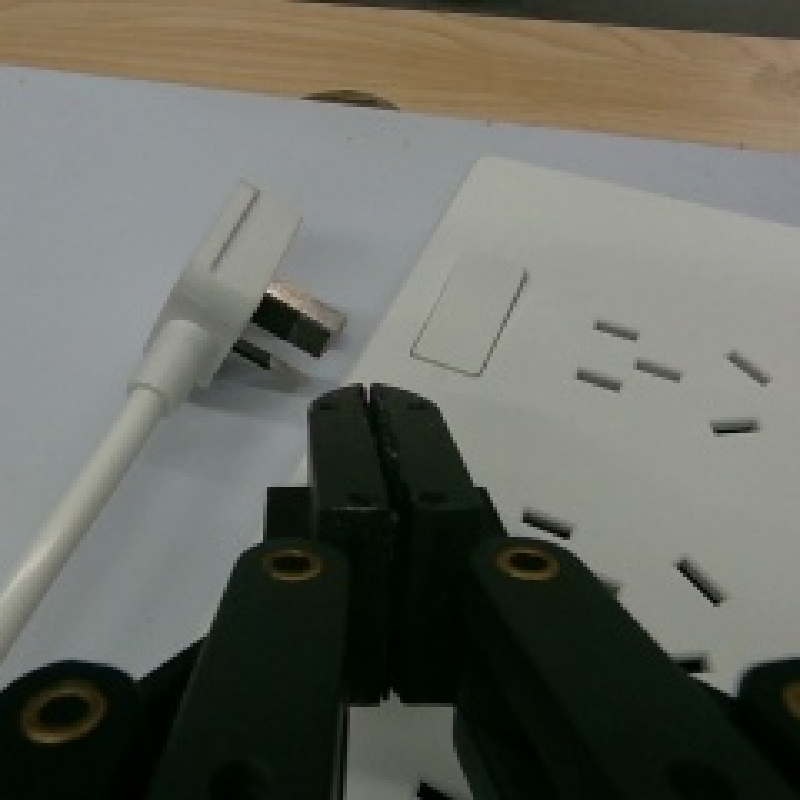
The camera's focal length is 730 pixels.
What is the distance between the camera and the white power strip in centimetres? A rough figure will do. Leave out the unit.
13
Measure the rocker switch at (468, 311) to the white power strip at (668, 415), straight line. [centimetres] A rough figure will do. Leave out the unit.
4
